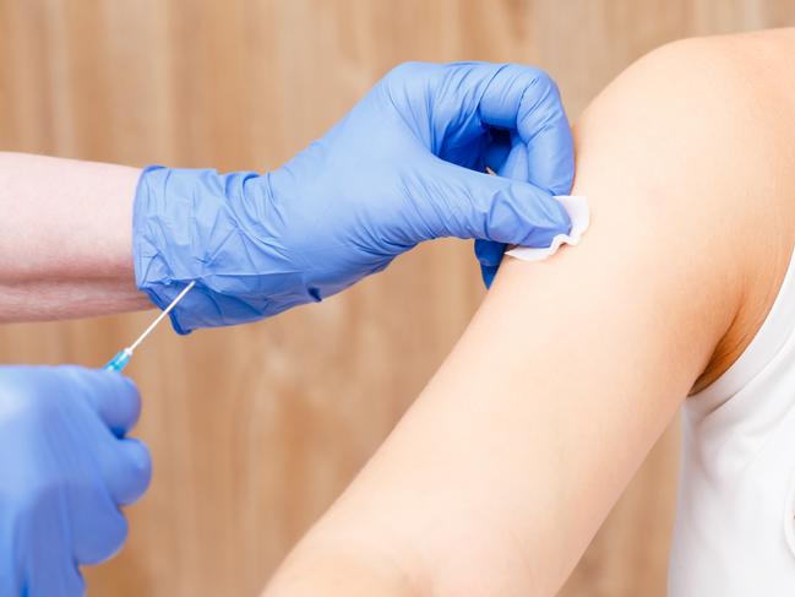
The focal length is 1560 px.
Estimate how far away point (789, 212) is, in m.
0.530
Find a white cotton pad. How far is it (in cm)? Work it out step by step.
Location: (568, 239)
Opposite edges: (522, 260), (587, 206)
Size in the image = √((587 - 522)² + (260 - 206)²) = 85 px
Physical size ≈ 2.9 cm
Depth = focal length · physical size / size in the image = 1560 · 2.9 / 85 = 53.2 cm
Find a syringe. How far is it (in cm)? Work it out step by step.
Location: (131, 348)
Opposite edges: (109, 370), (195, 281)
Size in the image = √((195 - 109)² + (370 - 281)²) = 124 px
Physical size ≈ 4.7 cm
Depth = focal length · physical size / size in the image = 1560 · 4.7 / 124 = 59.1 cm
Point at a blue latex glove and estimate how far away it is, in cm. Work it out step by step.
Location: (361, 195)
Opposite edges: (137, 272), (567, 125)
Size in the image = √((567 - 137)² + (272 - 125)²) = 454 px
Physical size ≈ 18.0 cm
Depth = focal length · physical size / size in the image = 1560 · 18.0 / 454 = 61.9 cm
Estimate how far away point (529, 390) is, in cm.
49.6
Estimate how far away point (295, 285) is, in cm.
64.1
